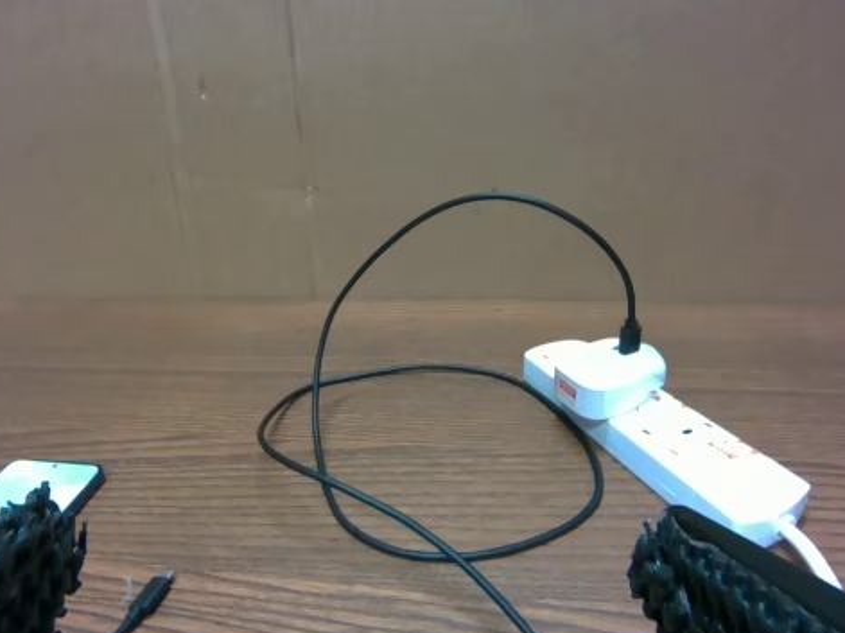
Is the phone at (x=76, y=477) at a distance of less than 0.7 meters from the tips of the gripper fingers? True or false? Answer: True
